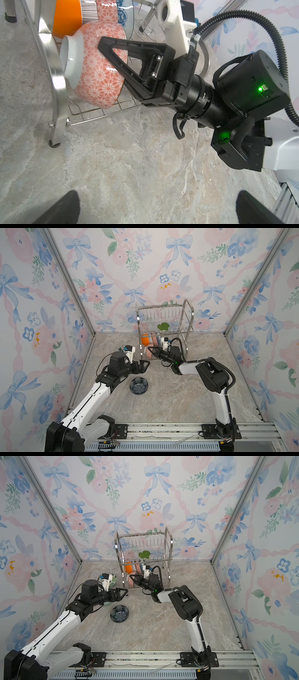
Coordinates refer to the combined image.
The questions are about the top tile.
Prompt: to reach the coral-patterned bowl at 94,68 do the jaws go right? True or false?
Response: False

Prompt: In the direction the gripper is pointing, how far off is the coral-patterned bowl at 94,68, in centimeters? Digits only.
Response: 12.7

